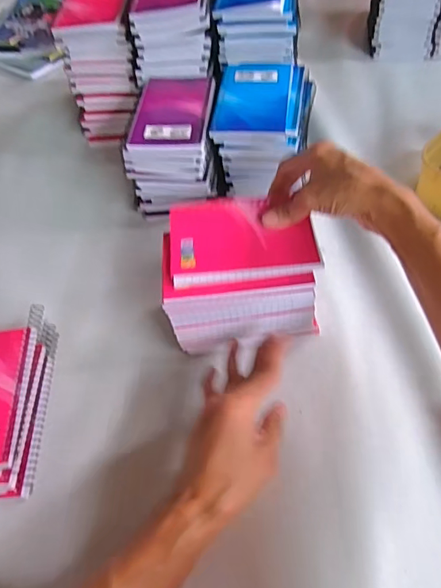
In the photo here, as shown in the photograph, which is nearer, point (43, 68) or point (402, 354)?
point (402, 354)

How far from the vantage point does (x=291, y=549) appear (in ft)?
1.182

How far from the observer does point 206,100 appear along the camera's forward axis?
526mm

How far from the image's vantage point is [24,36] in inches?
33.34

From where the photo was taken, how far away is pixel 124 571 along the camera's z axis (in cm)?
27.9

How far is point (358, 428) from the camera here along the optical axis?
0.410 m

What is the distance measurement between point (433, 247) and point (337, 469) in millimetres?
204

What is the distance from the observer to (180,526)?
29.2cm

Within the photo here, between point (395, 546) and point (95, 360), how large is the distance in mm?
307

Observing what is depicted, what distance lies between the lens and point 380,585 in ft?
1.126

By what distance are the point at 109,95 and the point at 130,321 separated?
34.7 cm

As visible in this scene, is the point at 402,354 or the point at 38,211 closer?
the point at 402,354

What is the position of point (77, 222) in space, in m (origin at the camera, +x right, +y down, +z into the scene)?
(-0.180, -0.091, 0.579)

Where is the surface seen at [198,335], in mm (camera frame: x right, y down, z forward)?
(-21, 39, 427)

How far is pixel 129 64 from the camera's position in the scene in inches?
23.31

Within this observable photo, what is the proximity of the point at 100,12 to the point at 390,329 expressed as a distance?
0.519 meters

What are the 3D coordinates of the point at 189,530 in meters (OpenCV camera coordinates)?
(-0.020, 0.149, 0.291)

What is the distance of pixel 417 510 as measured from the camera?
14.47 inches

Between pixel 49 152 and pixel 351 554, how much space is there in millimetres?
624

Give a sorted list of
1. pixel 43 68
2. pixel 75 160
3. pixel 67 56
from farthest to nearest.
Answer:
pixel 43 68 → pixel 75 160 → pixel 67 56

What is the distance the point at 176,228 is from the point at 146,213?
0.528 feet

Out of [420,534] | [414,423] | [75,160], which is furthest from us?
[75,160]

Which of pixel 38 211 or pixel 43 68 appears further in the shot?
pixel 43 68
